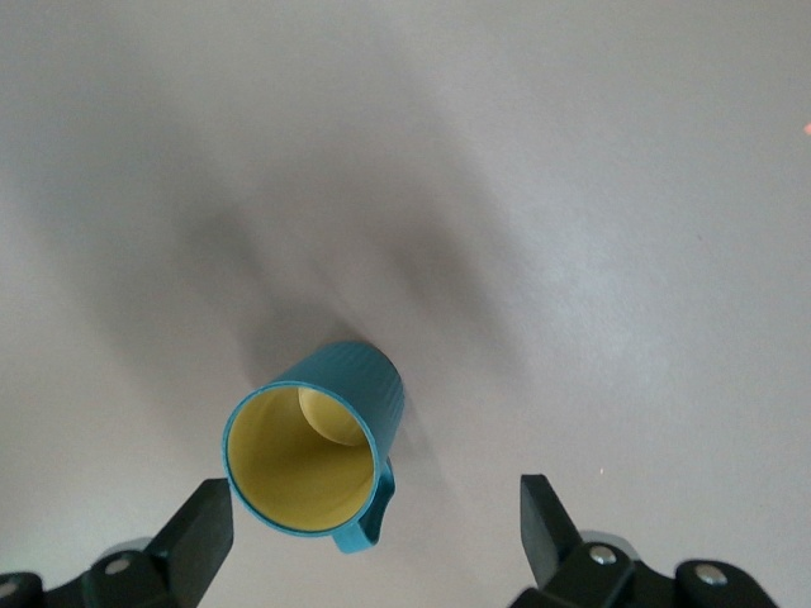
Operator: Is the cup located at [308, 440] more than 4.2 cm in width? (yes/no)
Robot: yes
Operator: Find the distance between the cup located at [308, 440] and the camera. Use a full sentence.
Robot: In camera coordinates, the cup located at [308, 440] has a depth of 31.6 cm.
